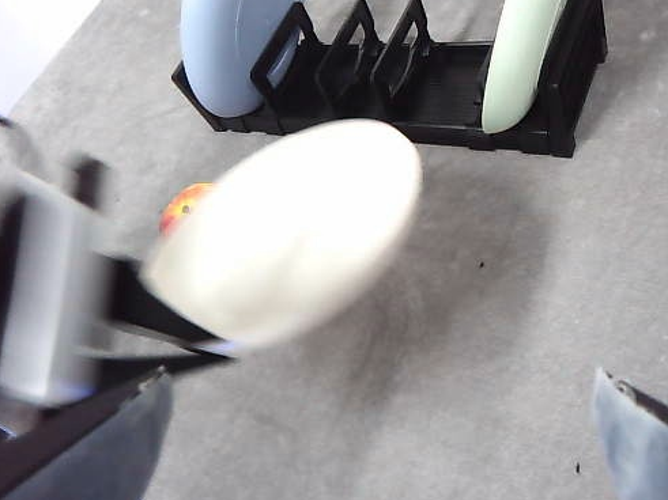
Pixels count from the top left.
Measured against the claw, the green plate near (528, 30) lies right.
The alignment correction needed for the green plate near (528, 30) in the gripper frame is 81 millimetres right and 71 millimetres up.
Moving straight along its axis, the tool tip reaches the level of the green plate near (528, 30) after 287 millimetres.
